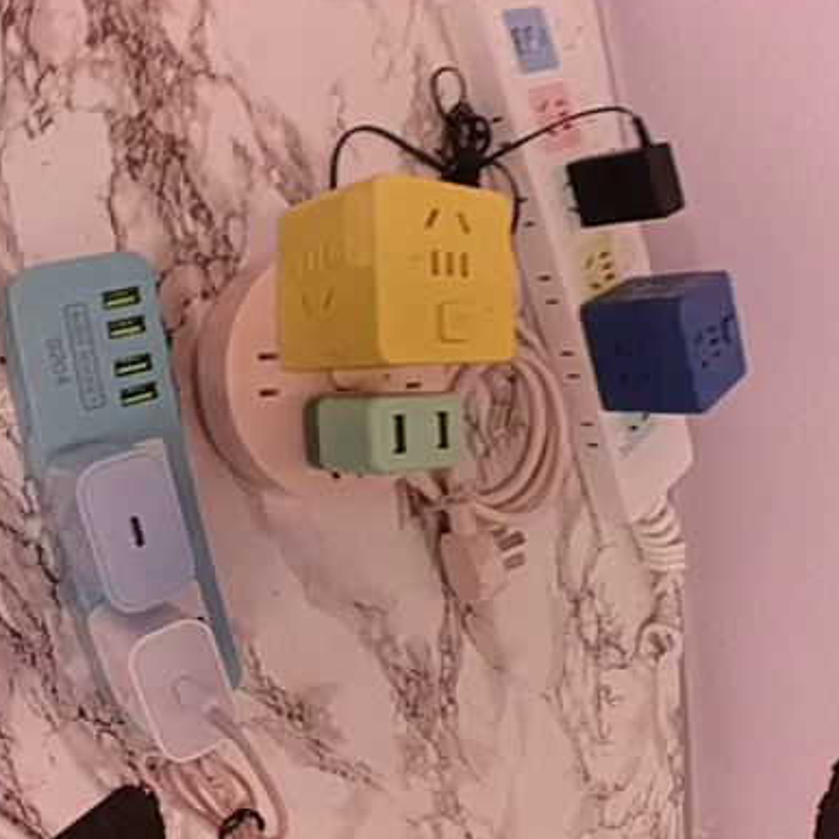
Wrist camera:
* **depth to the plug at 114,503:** 180mm
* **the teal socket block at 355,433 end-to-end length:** 56mm
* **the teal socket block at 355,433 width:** 25mm
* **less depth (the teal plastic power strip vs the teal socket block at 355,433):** the teal plastic power strip
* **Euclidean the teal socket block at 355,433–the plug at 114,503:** 86mm
